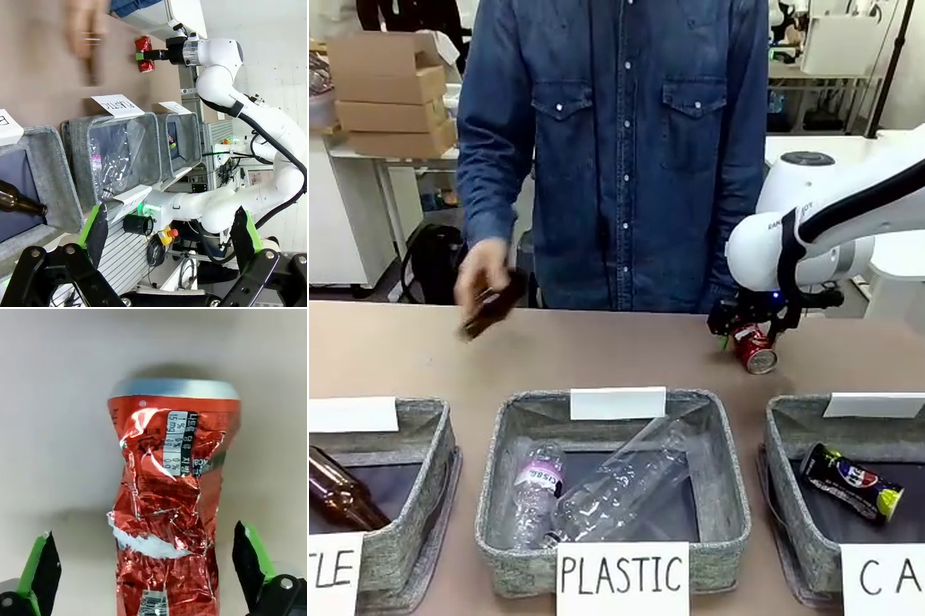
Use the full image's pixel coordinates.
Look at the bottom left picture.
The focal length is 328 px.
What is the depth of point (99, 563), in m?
0.176
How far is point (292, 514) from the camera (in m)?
0.163
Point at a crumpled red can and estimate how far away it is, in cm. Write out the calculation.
Pixel: (168, 536)
Opposite edges: (109, 511), (217, 512)
Size in the image = sqrt((217 - 109)^2 + (512 - 511)^2) = 108 px
True size: about 4.2 cm
Distance from the camera = focal length * true size / size in the image = 328 * 4.2 / 108 = 12.8 cm
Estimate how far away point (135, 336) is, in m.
0.142
